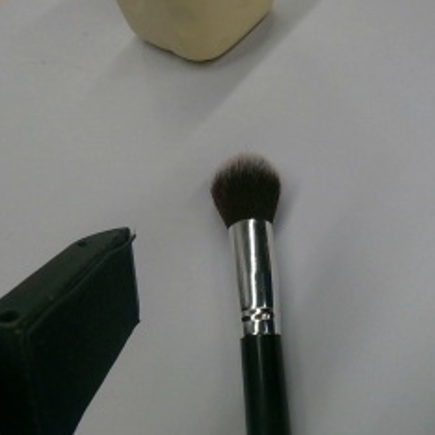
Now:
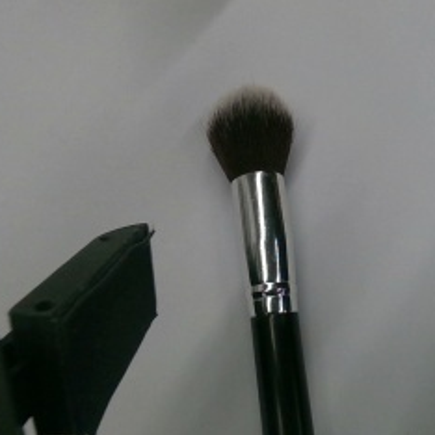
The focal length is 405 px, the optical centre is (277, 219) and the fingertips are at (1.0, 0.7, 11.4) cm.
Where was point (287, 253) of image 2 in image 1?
[272, 285]
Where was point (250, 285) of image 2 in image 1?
[240, 311]
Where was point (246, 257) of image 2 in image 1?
[238, 288]
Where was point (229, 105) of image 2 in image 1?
[228, 167]
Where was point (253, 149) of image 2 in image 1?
[246, 201]
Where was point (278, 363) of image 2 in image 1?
[261, 377]
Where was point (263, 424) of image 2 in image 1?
out of view
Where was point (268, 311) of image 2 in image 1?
[255, 333]
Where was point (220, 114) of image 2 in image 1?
[220, 174]
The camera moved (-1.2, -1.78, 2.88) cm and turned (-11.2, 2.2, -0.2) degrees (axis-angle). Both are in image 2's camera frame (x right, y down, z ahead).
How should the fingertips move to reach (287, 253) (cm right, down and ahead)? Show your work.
Match in image 1: (272, 285)
Lens distortion: small
Without the rotation = (272, 285) rotated by (11.2, -2.2, 0.2) degrees = (256, 205)
Shift in y = 205 − 253 = -48 px
Pixels from centre = 205 − 219 = -14 px
Depth = (focal length × move down − pixels from centre × move ahead) ÷ shift = (405 × (-1.78) − (-14) × 2.88) ÷ (-48) = (-720.9 − (-40.32)) ÷ (-48) = -680.58 ÷ (-48) = 14.2 cm
Right of the camera = (x − centre x) × depth ÷ focal length = (287 − 277) × 14.2 ÷ 405 = 0.4 cm
Down from the camera = (y − centre y) × depth ÷ focal length = (253 − 219) × 14.2 ÷ 405 = 1.2 cm
Offset = (right, down, depth) − fingertips = (0.4, 1.2, 14.2) − (1.0, 0.7, 11.4) = (-0.6, 0.5, 2.8) cm
Between the fingers? no
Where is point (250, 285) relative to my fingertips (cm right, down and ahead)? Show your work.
Match in image 1: (240, 311)
Lens distortion: small
Without the rotation = (240, 311) rotated by (11.2, -2.2, 0.2) degrees = (225, 230)
Shift in y = 230 − 285 = -55 px
Pixels from centre = 230 − 219 = 11 px
Depth = (focal length × move down − pixels from centre × move ahead) ÷ shift = (405 × (-1.78) − 11 × 2.88) ÷ (-55) = (-720.9 − 31.68) ÷ (-55) = -752.58 ÷ (-55) = 13.7 cm
Right of the camera = (x − centre x) × depth ÷ focal length = (250 − 277) × 13.7 ÷ 405 = -0.9 cm
Down from the camera = (y − centre y) × depth ÷ focal length = (285 − 219) × 13.7 ÷ 405 = 2.2 cm
Offset = (right, down, depth) − fingertips = (-0.9, 2.2, 13.7) − (1.0, 0.7, 11.4) = (-1.9, 1.5, 2.3) cm
Between the fingers? no
